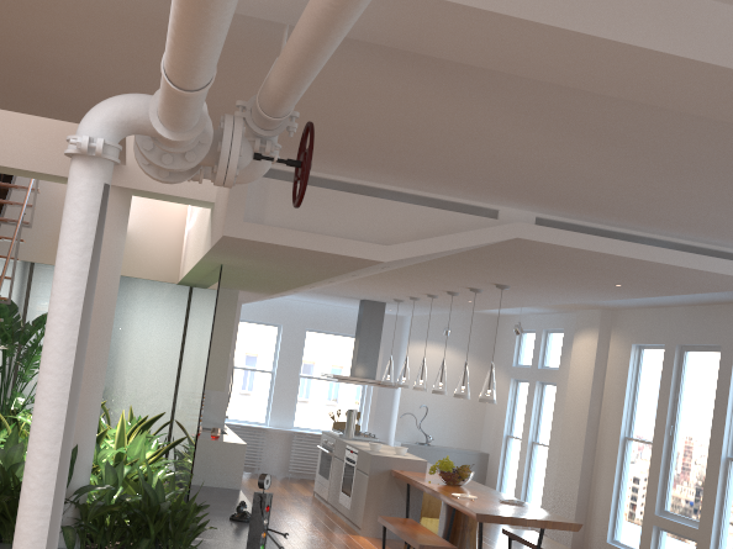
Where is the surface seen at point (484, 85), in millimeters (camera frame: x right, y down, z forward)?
(412, -656, 3834)

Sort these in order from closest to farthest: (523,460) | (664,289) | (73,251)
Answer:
(73,251)
(664,289)
(523,460)

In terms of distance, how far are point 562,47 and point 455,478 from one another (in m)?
7.48

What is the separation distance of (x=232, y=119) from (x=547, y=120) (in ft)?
4.70

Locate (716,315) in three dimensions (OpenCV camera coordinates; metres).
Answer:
(3.22, 0.37, 9.90)

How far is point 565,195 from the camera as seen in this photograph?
5650 mm

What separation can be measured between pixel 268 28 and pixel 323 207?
2.52m

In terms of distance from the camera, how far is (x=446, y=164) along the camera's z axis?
5.31 meters

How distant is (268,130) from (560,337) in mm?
10634

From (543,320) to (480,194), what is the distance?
8.40 m

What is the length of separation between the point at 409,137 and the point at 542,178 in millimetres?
814

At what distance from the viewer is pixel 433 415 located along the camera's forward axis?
1566cm

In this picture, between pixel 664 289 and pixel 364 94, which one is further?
pixel 664 289

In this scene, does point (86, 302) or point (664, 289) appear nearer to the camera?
point (86, 302)

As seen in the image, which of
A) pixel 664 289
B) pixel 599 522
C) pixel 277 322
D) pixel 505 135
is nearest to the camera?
pixel 505 135

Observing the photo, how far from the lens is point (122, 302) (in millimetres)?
11049

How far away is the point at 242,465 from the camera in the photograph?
1054 centimetres

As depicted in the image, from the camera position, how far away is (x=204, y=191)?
691 centimetres

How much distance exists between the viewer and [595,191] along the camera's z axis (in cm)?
543

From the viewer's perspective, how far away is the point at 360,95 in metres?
4.24

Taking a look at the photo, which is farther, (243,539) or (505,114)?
(243,539)

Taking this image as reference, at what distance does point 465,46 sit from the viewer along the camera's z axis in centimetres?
316

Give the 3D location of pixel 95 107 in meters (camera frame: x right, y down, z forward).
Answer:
(-0.69, -0.42, 2.88)
